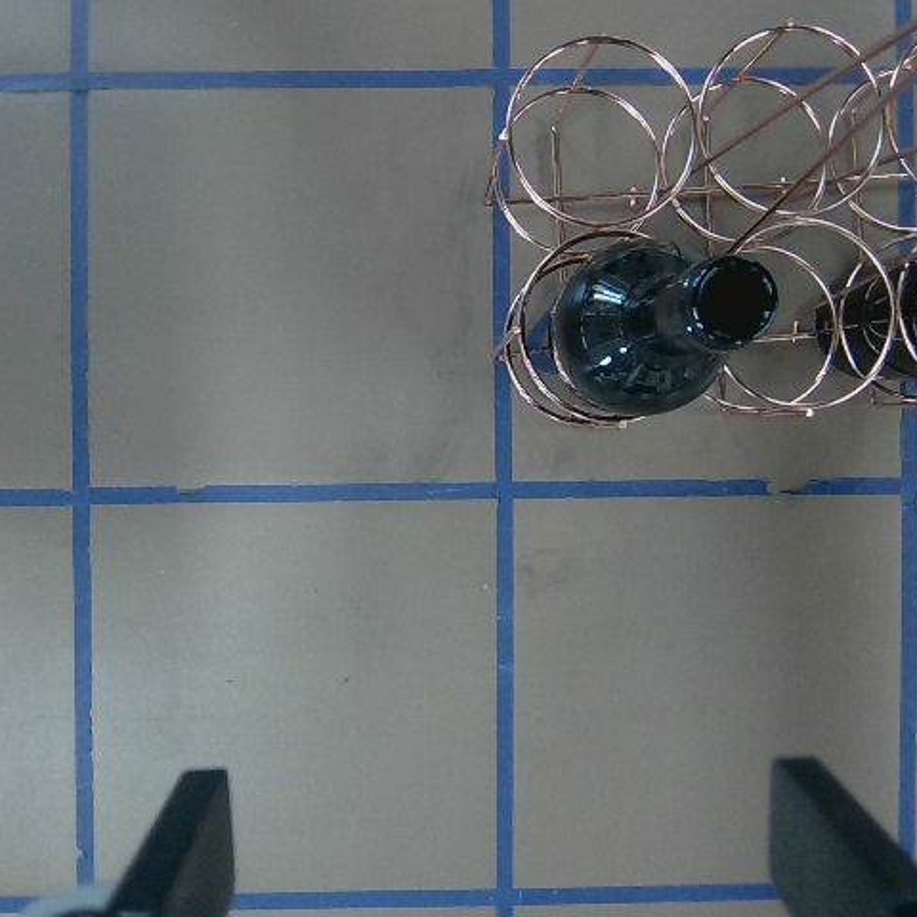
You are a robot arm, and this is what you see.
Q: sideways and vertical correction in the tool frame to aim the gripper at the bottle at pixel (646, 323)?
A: right 6.5 centimeters, up 9.2 centimeters
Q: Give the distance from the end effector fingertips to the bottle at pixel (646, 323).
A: about 20.0 centimeters
